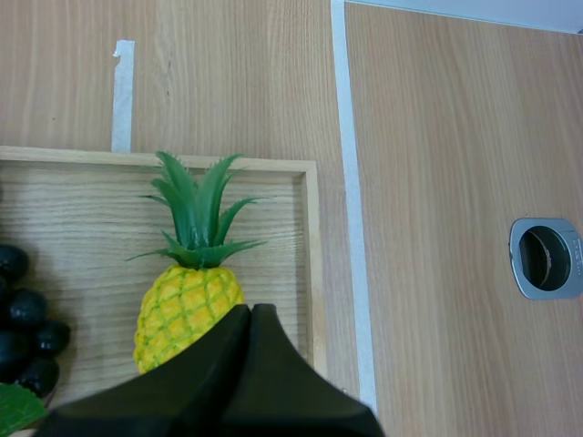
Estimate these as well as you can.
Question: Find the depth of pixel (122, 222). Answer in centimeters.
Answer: approximately 22.2 cm

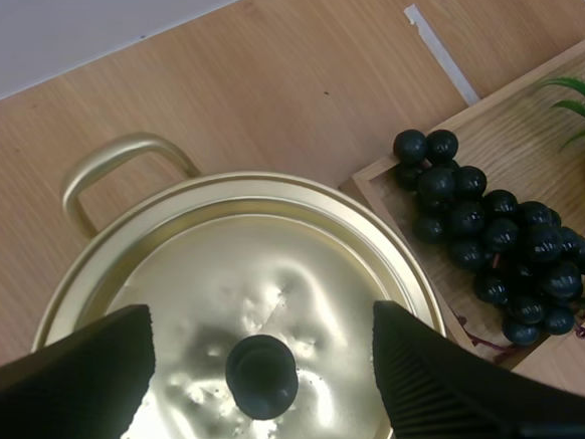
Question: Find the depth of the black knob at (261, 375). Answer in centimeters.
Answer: approximately 13.5 cm

